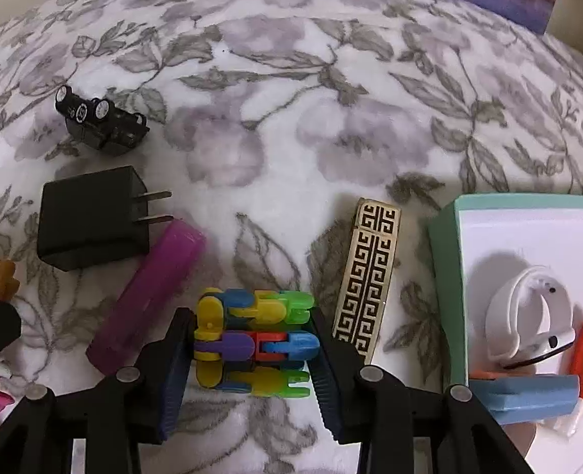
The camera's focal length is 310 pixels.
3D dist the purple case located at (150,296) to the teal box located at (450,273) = 5.1 in
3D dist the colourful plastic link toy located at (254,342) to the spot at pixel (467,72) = 9.6 in
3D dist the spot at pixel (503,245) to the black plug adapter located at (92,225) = 8.2 in
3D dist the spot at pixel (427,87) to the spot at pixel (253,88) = 4.7 in
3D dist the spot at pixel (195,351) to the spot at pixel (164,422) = 1.2 in
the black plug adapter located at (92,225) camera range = 4.5 in
